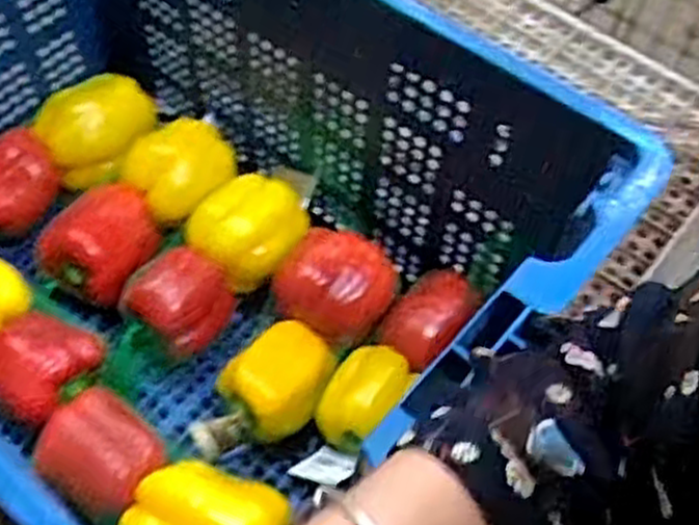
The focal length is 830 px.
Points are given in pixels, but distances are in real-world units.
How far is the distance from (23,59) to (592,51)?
2.198ft

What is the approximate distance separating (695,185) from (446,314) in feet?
1.30

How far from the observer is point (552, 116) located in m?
0.54

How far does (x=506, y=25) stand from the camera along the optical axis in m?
1.08

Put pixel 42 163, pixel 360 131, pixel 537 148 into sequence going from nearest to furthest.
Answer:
pixel 537 148 < pixel 360 131 < pixel 42 163

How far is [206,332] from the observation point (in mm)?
700

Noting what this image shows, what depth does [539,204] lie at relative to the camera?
0.61 metres

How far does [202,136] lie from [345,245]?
0.656 ft

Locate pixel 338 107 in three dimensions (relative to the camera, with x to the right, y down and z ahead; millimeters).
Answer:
(-10, -133, 702)

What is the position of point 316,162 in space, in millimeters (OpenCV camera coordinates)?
(-32, -96, 784)

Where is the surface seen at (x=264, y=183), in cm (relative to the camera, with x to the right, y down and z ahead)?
(-7.9, -7.4, 76.8)

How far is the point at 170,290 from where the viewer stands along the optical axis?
2.321 ft

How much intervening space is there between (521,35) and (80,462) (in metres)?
0.76

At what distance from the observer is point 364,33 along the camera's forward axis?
24.00 inches

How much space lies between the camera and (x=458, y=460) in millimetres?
304

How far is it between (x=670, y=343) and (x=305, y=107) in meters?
0.49

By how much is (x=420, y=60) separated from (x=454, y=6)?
1.891 feet

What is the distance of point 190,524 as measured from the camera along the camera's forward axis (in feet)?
1.97

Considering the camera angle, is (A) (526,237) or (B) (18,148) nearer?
(A) (526,237)

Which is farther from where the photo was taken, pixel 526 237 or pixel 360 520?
pixel 526 237

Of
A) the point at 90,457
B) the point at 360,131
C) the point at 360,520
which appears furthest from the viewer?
the point at 360,131

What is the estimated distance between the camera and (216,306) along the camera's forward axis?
718mm

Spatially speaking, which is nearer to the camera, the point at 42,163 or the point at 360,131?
the point at 360,131
